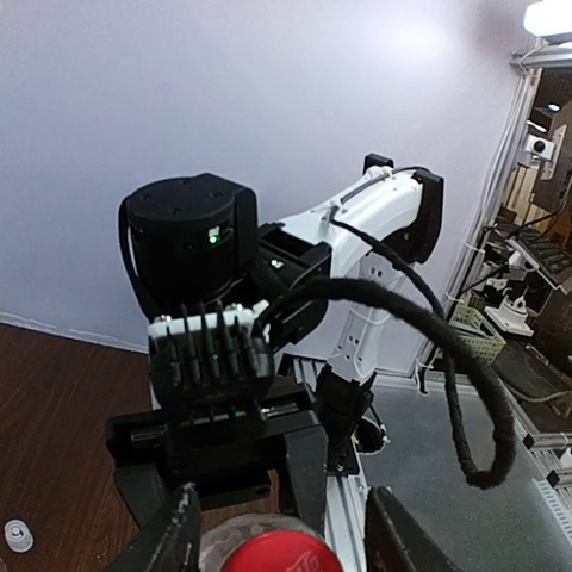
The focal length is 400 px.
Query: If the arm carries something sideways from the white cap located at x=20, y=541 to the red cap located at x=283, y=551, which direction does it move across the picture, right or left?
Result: right
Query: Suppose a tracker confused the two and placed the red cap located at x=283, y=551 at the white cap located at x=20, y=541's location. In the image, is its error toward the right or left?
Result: left
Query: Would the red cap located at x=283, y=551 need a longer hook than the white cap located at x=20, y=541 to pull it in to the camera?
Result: no
